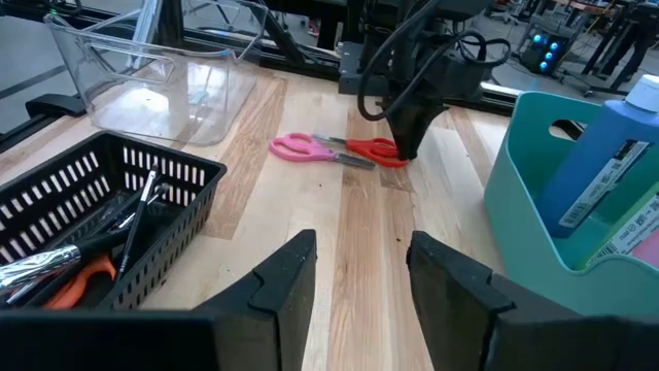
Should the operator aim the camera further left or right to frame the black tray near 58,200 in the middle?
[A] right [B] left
[B] left
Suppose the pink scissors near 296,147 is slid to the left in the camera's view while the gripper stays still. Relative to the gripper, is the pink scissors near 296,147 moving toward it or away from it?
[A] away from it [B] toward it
[A] away from it
